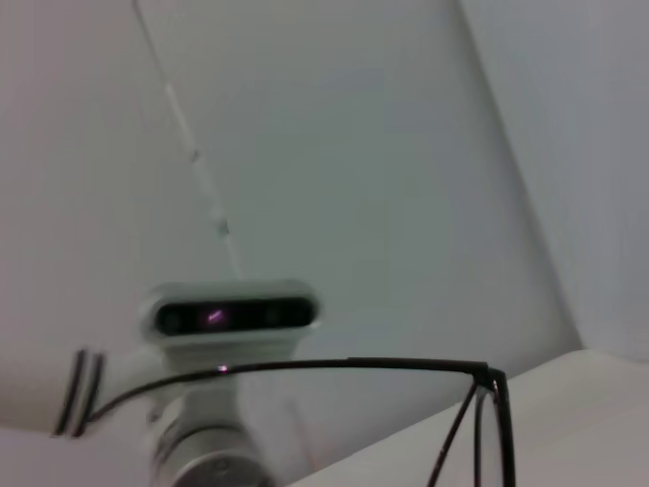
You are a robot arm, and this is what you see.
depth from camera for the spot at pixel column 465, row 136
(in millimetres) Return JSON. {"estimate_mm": 774}
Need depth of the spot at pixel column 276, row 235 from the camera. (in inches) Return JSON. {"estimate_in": 28}
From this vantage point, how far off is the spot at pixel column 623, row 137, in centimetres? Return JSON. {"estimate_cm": 60}
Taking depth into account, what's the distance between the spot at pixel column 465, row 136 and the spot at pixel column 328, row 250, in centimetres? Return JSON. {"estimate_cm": 23}
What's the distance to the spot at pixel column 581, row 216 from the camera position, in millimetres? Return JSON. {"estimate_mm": 719}
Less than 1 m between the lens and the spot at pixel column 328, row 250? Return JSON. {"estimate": true}
